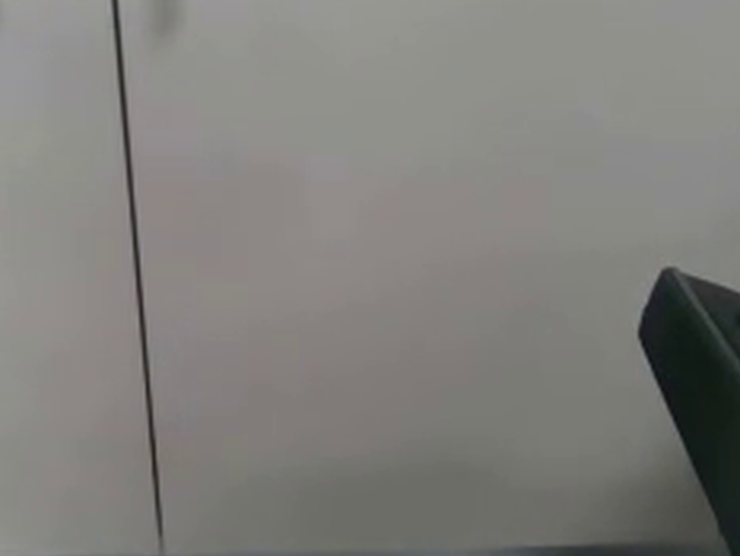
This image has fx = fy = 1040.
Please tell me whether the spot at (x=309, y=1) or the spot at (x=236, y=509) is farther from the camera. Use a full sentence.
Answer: Given the spot at (x=309, y=1) and the spot at (x=236, y=509), the farther one from the lens is the spot at (x=236, y=509).
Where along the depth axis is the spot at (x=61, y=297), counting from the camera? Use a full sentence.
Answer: Seen from the camera, the spot at (x=61, y=297) lies at a depth of 501mm.
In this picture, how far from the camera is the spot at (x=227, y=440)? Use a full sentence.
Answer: Looking through the camera, the spot at (x=227, y=440) is about 580mm away.
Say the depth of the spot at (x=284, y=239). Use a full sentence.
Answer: The spot at (x=284, y=239) is at a depth of 499mm.
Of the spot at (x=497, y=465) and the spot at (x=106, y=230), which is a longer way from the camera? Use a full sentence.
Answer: Comparing the spot at (x=497, y=465) with the spot at (x=106, y=230), the object at greater depth is the spot at (x=497, y=465).
